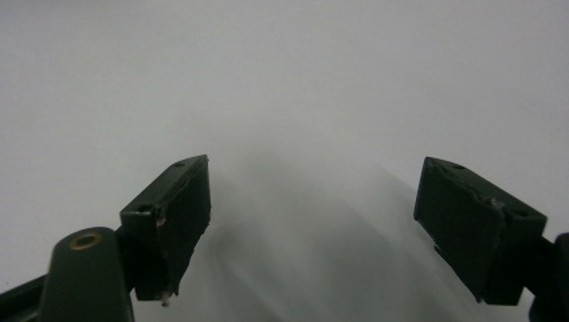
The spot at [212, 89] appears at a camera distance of 16.7 centimeters.
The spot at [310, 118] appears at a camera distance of 16.3 centimeters.
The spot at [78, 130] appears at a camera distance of 14.4 centimeters.
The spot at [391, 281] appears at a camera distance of 12.1 centimeters.
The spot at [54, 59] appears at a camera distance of 16.7 centimeters.
